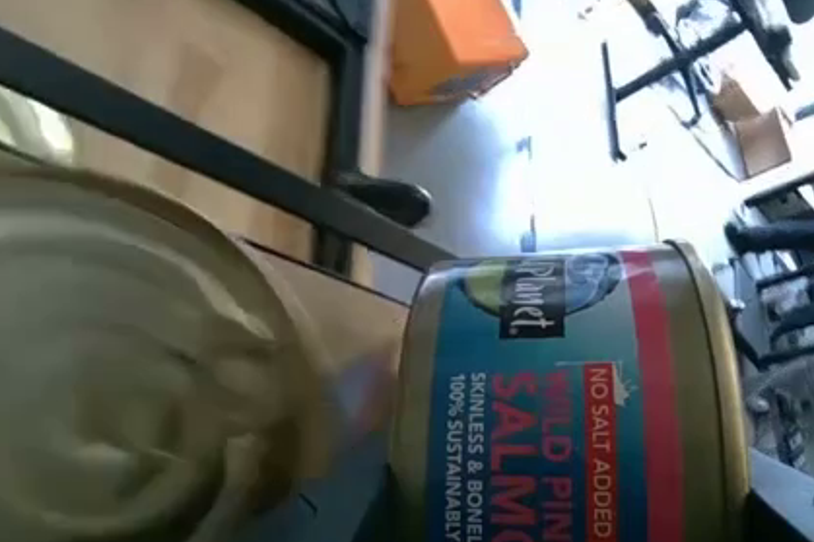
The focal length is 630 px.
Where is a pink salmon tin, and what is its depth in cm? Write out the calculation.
Location: (564, 467)
Edge pixels: (391, 460), (748, 460)
Size in pixels = 748 - 391 = 357 px
Actual size ≈ 4.4 cm
Distance = focal length * actual size / size in pixels = 630 * 4.4 / 357 = 7.8 cm
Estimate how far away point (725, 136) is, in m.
3.780
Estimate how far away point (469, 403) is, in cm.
8.1
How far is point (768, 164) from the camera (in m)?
3.770
